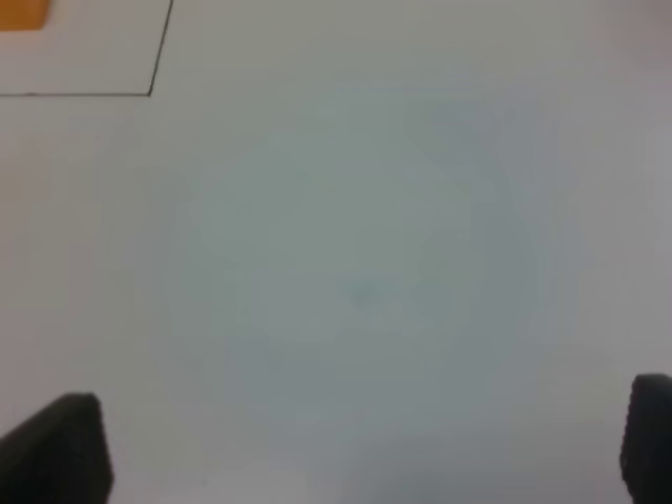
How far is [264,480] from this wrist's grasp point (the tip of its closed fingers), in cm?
27.2

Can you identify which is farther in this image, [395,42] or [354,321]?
[395,42]

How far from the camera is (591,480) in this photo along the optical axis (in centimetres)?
36.9

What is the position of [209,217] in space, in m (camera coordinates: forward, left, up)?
(0.456, 0.092, 0.025)

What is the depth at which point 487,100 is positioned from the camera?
20.01 inches

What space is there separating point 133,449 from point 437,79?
0.354 m

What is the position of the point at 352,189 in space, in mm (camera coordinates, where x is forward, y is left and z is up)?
(467, -10, 47)

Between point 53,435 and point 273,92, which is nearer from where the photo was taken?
point 53,435

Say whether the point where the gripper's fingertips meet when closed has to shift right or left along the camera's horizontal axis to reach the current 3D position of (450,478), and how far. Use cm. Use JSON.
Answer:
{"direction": "right", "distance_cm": 6.2}

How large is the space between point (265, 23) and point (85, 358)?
12.39 inches

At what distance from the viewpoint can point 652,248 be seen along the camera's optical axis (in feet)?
1.453

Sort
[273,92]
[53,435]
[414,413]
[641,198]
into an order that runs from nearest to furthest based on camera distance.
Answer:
[53,435] < [414,413] < [641,198] < [273,92]

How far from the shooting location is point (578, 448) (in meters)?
0.378

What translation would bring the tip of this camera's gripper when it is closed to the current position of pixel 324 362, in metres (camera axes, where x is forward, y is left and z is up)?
(0.283, 0.011, -0.039)

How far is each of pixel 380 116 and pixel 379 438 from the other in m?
0.248

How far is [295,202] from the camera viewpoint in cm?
46.2

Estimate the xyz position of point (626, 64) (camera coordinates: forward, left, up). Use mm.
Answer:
(525, -234, 153)

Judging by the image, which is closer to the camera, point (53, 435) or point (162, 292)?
point (53, 435)

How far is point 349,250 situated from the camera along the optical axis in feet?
1.453

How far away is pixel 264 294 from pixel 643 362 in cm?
24.4

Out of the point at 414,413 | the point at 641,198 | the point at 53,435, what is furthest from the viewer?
the point at 641,198

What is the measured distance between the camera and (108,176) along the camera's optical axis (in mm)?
473

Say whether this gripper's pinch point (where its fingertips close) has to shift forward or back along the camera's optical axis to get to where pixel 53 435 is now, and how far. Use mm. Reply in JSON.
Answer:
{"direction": "back", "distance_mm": 20}

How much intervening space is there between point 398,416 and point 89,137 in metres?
0.311

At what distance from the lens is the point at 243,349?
0.408 m

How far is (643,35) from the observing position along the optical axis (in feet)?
1.775

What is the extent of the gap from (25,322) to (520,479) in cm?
32.1
